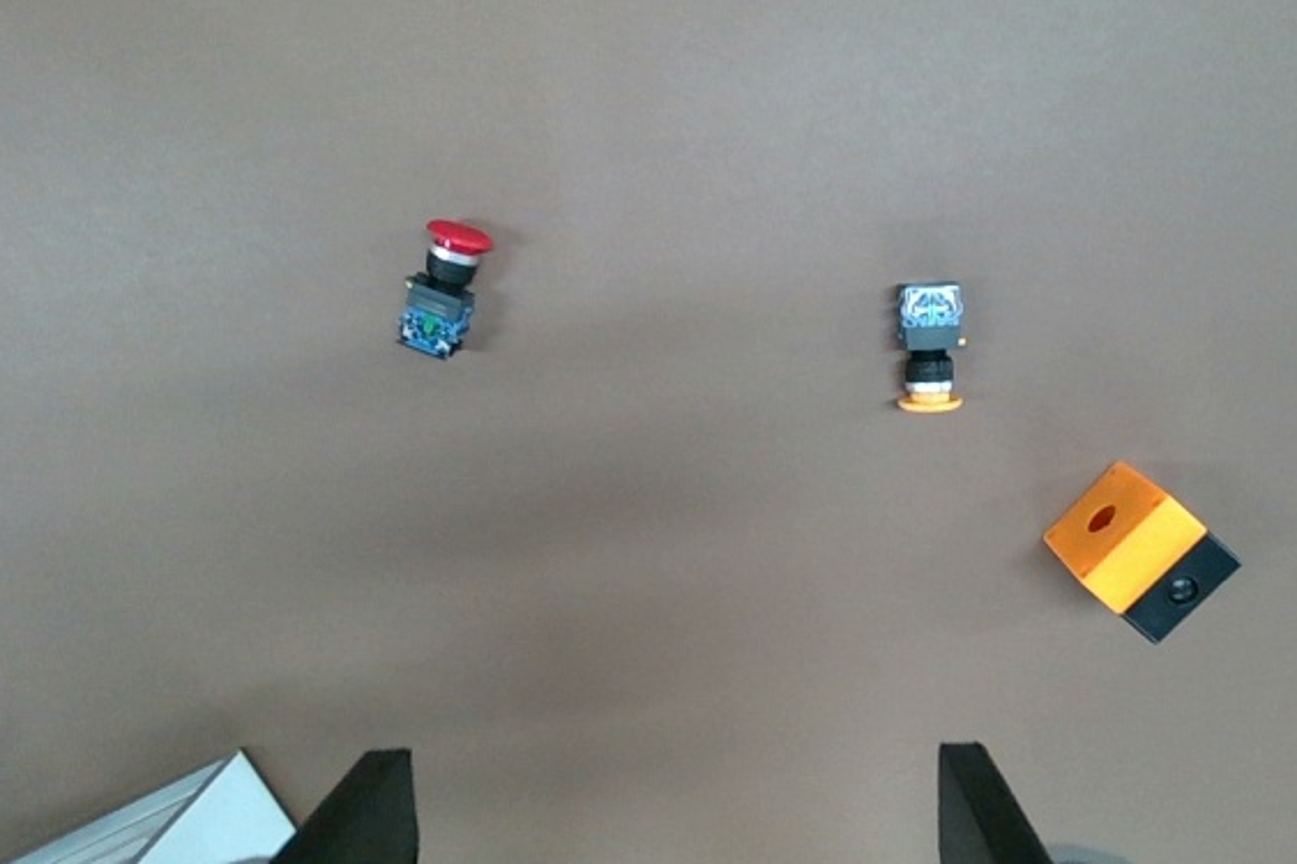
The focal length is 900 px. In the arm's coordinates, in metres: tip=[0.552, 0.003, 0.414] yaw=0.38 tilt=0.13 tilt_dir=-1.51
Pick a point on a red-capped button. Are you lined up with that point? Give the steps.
Red-capped button: at (450, 236)
Where the gripper would land: (739, 371)
Error right in the image: about -0.169 m
Error up in the image: about 0.089 m
Image right, in the arm's axes = (cos(yaw), sin(yaw)) = (cos(0.38), sin(0.38)) = (0.929, 0.371)
Image up, in the arm's axes = (-sin(yaw), cos(yaw)) = (-0.371, 0.929)
Move = error right * image right + error up * image up = -0.169 * (0.929, 0.371) + 0.089 * (-0.371, 0.929) = (-0.190, 0.020) m
Target = tip + move = (0.552, 0.003) + (-0.190, 0.020) = (0.362, 0.023) m
Length of the move = sqrt((-0.190)^2 + 0.020^2) = 0.191 m
Lined up (within 0.02 m)? 0.191 >= 0.02, so no
